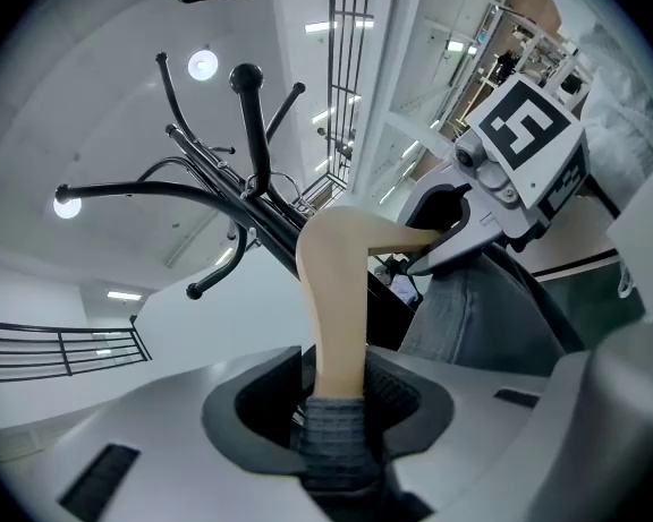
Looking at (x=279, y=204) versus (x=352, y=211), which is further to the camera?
(x=279, y=204)

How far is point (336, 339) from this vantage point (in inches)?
3.52

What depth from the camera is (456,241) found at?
0.129m

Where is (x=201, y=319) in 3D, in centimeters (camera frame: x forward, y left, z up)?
(221.1, 193.8, -90.6)

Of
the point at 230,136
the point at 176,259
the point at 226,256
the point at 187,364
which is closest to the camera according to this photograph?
the point at 187,364

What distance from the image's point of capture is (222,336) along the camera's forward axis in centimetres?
213.4

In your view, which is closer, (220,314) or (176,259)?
(220,314)

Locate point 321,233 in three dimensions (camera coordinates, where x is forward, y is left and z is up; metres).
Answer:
(0.113, 0.003, 0.018)

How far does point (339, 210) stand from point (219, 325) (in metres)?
2.812

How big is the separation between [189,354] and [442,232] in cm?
314.9

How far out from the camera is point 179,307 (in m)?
2.264

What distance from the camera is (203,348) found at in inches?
79.49

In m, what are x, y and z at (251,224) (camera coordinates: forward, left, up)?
(0.176, 0.083, 0.040)

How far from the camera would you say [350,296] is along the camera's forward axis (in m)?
0.101

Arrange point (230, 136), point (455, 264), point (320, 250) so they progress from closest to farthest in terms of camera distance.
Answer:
1. point (320, 250)
2. point (455, 264)
3. point (230, 136)

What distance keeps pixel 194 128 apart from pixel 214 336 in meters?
4.337

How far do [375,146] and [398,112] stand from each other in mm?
938

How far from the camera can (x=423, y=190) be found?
6.29 inches

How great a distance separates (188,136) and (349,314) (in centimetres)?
35.6

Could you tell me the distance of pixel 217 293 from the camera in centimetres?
243.4

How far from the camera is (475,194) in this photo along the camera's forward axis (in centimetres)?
11.5

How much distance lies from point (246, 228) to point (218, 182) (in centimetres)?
7.9

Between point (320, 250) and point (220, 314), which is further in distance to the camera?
point (220, 314)
